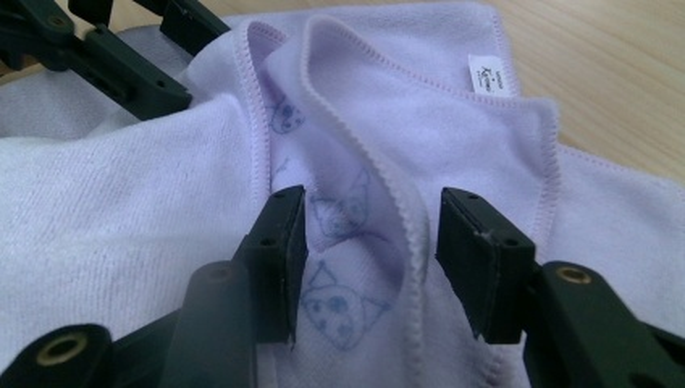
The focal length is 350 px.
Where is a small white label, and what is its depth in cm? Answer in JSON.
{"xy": [488, 76], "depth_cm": 17.3}
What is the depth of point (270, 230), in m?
0.078
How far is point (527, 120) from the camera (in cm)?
15.3
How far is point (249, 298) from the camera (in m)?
0.060
